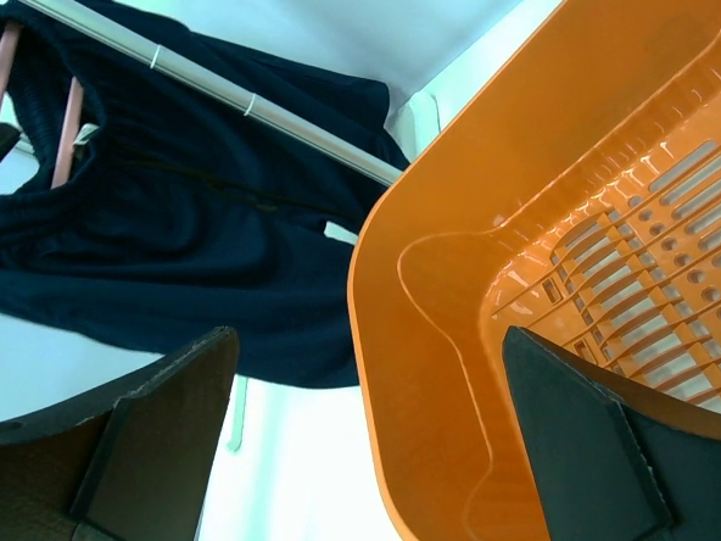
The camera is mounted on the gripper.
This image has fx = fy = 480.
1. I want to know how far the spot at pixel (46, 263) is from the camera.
389 mm
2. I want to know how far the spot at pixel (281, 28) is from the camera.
681 mm
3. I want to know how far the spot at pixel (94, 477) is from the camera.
76 mm
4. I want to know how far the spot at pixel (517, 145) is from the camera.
355 mm
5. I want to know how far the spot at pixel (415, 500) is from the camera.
271 mm
